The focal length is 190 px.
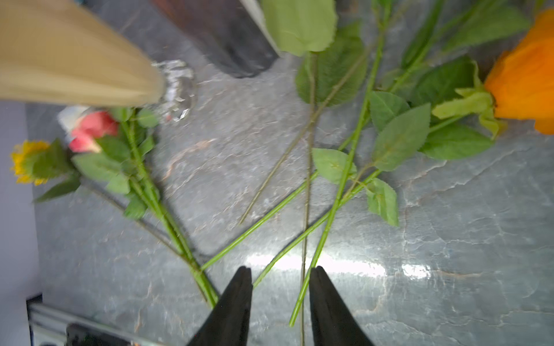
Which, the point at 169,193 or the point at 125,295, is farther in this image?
the point at 125,295

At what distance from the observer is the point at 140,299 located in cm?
34.4

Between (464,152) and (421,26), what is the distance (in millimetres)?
117

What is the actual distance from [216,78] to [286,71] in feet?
0.341

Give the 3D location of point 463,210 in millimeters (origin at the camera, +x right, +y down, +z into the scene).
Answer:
(168, 36, 176)

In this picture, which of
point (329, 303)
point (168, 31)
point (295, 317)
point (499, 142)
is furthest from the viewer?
point (168, 31)

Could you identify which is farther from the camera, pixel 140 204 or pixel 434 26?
pixel 140 204

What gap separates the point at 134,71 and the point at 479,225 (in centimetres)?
37.3

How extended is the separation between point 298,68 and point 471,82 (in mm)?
157

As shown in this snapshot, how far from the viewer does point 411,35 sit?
0.615ft

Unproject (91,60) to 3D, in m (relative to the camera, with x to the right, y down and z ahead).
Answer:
(-0.171, -0.092, 0.177)

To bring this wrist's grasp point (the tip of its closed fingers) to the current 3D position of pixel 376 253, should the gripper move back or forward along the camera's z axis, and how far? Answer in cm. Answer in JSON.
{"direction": "forward", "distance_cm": 10.7}

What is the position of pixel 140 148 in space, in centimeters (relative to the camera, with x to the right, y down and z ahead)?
(-22.3, -2.9, 31.3)

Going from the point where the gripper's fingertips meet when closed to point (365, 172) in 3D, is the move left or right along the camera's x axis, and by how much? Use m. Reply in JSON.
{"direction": "right", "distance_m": 0.091}

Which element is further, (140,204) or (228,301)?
(140,204)

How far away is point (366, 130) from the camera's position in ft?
0.670

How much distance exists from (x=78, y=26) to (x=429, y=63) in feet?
1.023

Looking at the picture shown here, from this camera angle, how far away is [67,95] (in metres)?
0.182

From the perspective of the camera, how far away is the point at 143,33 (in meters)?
0.324

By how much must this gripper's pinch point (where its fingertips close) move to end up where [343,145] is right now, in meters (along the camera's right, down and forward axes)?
(0.070, -0.073, 0.115)

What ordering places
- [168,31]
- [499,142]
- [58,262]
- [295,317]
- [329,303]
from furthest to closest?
[58,262] → [168,31] → [295,317] → [499,142] → [329,303]

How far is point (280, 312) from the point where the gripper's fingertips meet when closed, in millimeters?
190

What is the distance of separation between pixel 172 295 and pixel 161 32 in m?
0.396

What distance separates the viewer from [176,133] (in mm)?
302

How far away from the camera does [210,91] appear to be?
0.275 m

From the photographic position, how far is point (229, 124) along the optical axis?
265mm

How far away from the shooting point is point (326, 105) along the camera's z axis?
0.205 meters
